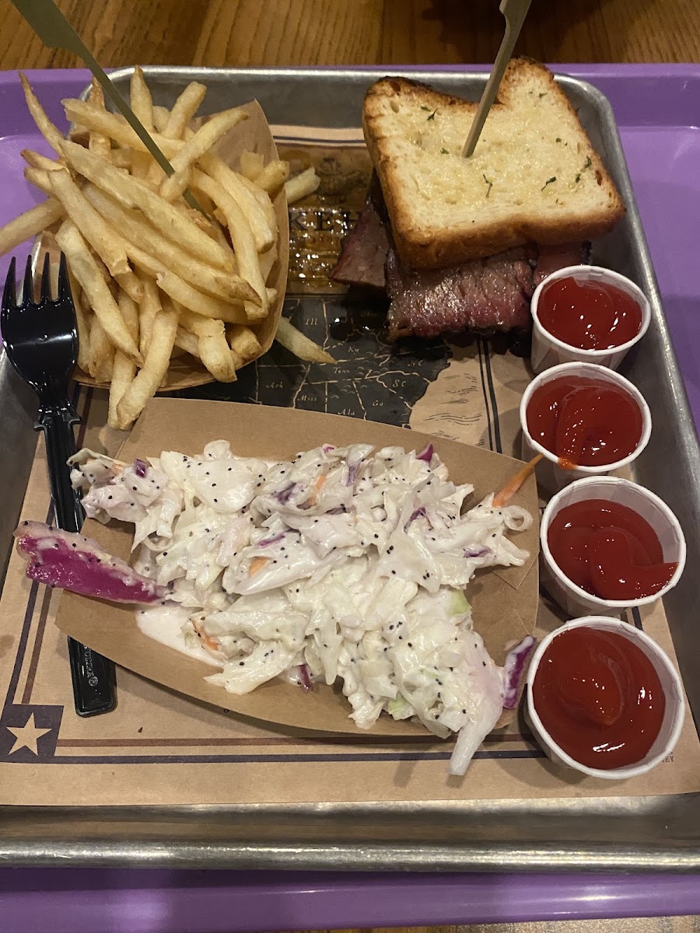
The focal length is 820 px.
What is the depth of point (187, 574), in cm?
28.7
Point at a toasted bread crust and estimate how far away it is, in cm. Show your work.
Location: (477, 228)
Edge pixels: (365, 141), (610, 228)
Size in pixels = √((610 - 365)² + (228 - 141)²) = 260 px
Physical size ≈ 11.6 cm
Distance = focal length × physical size / size in pixels = 820 × 11.6 / 260 = 36.6 cm
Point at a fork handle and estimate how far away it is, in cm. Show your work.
Location: (71, 518)
Edge pixels: (54, 410), (93, 714)
Size in pixels = √((93 - 54)² + (714 - 410)²) = 306 px
Physical size ≈ 11.6 cm
Distance = focal length × physical size / size in pixels = 820 × 11.6 / 306 = 31.1 cm
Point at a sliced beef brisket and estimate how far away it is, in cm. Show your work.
Location: (461, 295)
Edge pixels: (390, 304), (532, 285)
Size in pixels = √((532 - 390)² + (304 - 285)²) = 143 px
Physical size ≈ 6.4 cm
Distance = focal length × physical size / size in pixels = 820 × 6.4 / 143 = 36.7 cm
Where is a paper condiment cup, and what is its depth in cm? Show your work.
Location: (666, 685)
Edge pixels: (532, 661), (680, 733)
Size in pixels = √((680 - 532)² + (733 - 661)²) = 165 px
Physical size ≈ 5.4 cm
Distance = focal length × physical size / size in pixels = 820 × 5.4 / 165 = 26.8 cm
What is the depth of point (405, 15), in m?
0.496
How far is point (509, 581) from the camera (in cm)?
30.0
